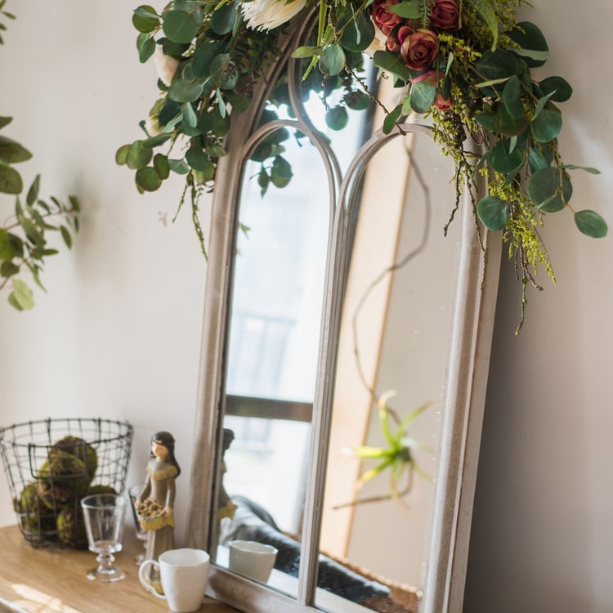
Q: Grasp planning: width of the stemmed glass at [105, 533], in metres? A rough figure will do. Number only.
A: 0.05
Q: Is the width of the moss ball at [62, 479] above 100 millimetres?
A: No.
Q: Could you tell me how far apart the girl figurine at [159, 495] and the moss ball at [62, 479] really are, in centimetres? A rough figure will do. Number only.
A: 18
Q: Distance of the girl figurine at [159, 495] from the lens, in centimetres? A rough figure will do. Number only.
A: 136
